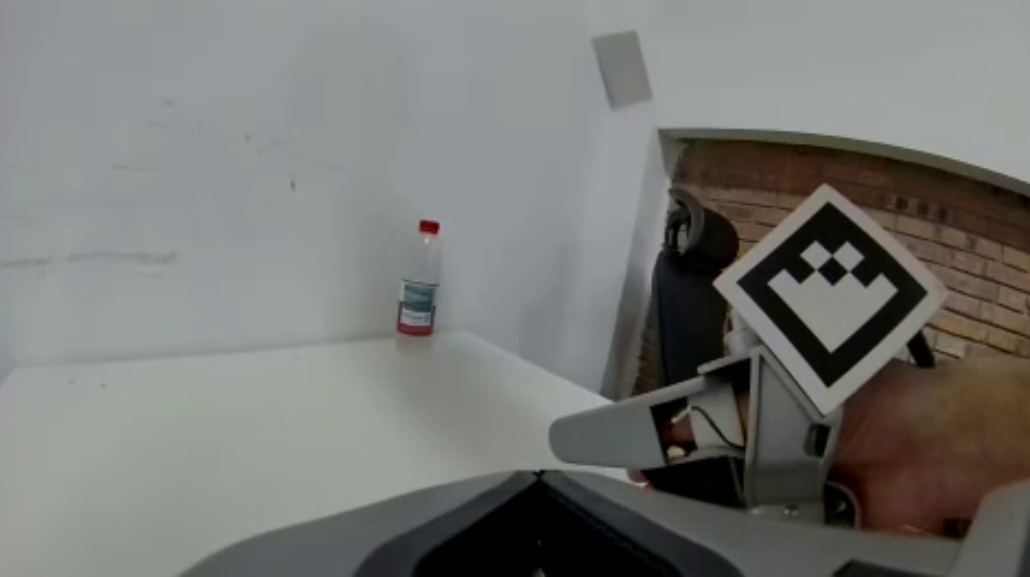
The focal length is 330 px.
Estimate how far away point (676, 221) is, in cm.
76.8
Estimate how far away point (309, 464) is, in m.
0.264
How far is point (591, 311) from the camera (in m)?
1.112
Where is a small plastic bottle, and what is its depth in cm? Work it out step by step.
Location: (416, 315)
Opposite edges: (414, 335), (428, 222)
Apparent size = sqrt((428 - 414)**2 + (335 - 222)**2) = 114 px
Physical size ~ 19.4 cm
Depth = focal length * physical size / apparent size = 330 * 19.4 / 114 = 56.2 cm
